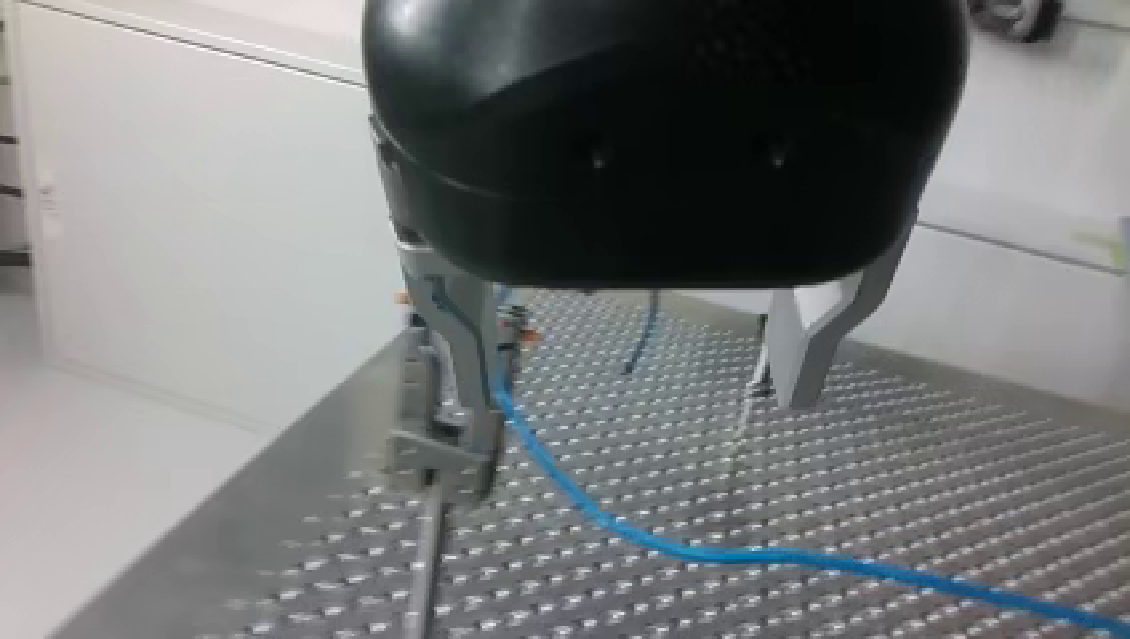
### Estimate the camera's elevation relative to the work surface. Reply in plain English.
The camera is 266 millimetres above the work surface.

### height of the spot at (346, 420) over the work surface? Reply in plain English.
Relative to the work surface, the height of the spot at (346, 420) is 0 millimetres.

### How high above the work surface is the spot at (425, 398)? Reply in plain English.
Relative to the work surface, the height of the spot at (425, 398) is 138 millimetres.

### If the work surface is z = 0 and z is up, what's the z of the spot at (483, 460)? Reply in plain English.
Relative to the work surface, the height of the spot at (483, 460) is 126 millimetres.

